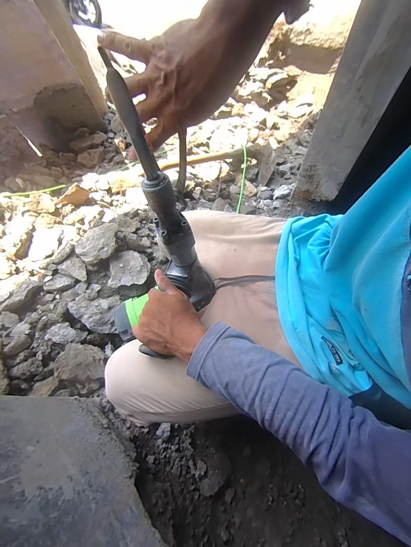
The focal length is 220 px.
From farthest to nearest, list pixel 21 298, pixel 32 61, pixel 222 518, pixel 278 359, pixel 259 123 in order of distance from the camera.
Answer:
pixel 259 123 → pixel 32 61 → pixel 21 298 → pixel 222 518 → pixel 278 359

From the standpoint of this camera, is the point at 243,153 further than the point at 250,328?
Yes

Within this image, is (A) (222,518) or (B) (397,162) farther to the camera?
(A) (222,518)

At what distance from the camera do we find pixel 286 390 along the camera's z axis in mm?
303

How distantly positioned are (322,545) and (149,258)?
2.614 feet

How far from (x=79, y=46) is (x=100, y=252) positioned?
1294 millimetres

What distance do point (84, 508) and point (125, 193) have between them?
832 millimetres

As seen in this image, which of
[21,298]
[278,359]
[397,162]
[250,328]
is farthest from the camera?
[21,298]

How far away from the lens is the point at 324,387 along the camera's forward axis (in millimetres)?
327

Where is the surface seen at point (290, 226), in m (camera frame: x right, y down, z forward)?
(0.172, -0.094, 0.450)

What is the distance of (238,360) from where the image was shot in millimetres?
318

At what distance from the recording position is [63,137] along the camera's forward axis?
1.272m

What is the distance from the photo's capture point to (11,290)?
1.963ft

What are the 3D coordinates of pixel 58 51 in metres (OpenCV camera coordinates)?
(-0.611, -0.922, 0.921)

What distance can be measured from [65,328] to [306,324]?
565 mm

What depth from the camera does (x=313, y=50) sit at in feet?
4.839

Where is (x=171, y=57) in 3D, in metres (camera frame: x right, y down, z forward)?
(-0.035, -0.220, 0.226)

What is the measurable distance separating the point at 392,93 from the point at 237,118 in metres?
0.929

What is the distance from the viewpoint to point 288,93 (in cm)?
145.5

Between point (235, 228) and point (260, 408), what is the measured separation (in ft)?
1.177

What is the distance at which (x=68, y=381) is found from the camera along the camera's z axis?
0.564 metres

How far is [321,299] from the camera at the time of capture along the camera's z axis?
0.369 metres

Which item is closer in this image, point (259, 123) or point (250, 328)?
point (250, 328)
